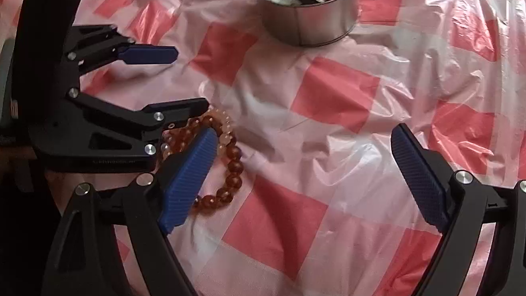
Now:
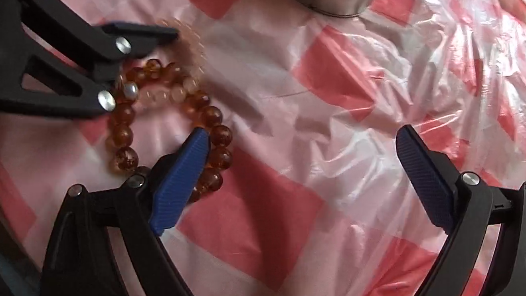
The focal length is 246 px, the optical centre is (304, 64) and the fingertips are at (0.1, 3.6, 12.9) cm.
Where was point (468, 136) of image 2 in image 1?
[493, 107]
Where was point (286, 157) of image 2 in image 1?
[294, 176]
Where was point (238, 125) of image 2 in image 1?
[257, 159]
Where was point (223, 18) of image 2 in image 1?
[234, 81]
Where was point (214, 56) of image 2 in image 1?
[233, 113]
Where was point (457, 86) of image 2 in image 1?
[468, 60]
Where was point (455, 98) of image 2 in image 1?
[469, 73]
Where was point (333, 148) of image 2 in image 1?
[333, 161]
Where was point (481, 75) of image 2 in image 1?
[498, 35]
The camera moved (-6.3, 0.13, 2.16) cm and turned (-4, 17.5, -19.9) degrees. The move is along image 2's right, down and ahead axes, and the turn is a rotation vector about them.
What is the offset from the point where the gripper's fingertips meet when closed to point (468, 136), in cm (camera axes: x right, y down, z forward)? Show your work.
In image 1: (493, 107)
Lens distortion: large, but it mostly cancels out here
With the camera's turn undone = (493, 107) rotated by (4, -17.5, 19.9) degrees = (375, 125)
Parallax in x = 375 − 468 = -93 px
Pixels from centre = 375 − 304 = 71 px
Depth = (focal length × move right − pixels from centre × move ahead) / parallax = (246 × (-6.3) − 71 × 2.16) / (-93) = (-1549.8 − 153.36) / (-93) = -1703.16 / (-93) = 18.3 cm
Right of the camera ≈ 15.2 cm
Down from the camera ≈ 6.7 cm
From the fingertips = (right, down, depth) − fingertips = (15.2, 6.7, 18.3) − (0.1, 3.6, 12.9) = (15.1, 3.1, 5.4) cm
Would closing now pinch that exact spot? no
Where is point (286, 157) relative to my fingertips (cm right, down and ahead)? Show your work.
In image 1: (294, 176)
Lens distortion: small
With the camera's turn undone = (294, 176) rotated by (4, -17.5, 19.9) degrees = (180, 141)
Parallax in x = 180 − 286 = -106 px
Pixels from centre = 180 − 304 = -124 px
Depth = (focal length × move right − pixels from centre × move ahead) / parallax = (246 × (-6.3) − (-124) × 2.16) / (-106) = (-1549.8 − (-267.84)) / (-106) = -1281.96 / (-106) = 12.1 cm
Right of the camera ≈ -0.9 cm
Down from the camera ≈ 4.9 cm
From the fingertips = (right, down, depth) − fingertips = (-0.9, 4.9, 12.1) − (0.1, 3.6, 12.9) = (-1.0, 1.3, -0.8) cm
Would closing now pinch that exact spot? yes
